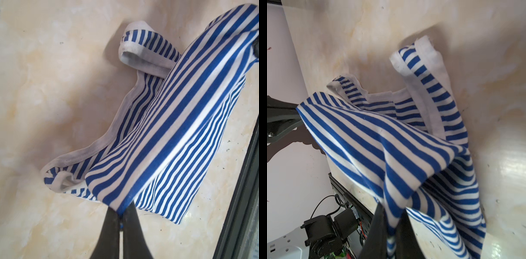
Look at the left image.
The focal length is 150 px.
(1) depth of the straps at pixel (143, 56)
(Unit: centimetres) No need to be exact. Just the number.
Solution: 18
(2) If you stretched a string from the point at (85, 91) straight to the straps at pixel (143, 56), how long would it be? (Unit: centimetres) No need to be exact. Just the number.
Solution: 8
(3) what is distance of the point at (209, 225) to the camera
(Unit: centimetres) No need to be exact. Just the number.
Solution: 26
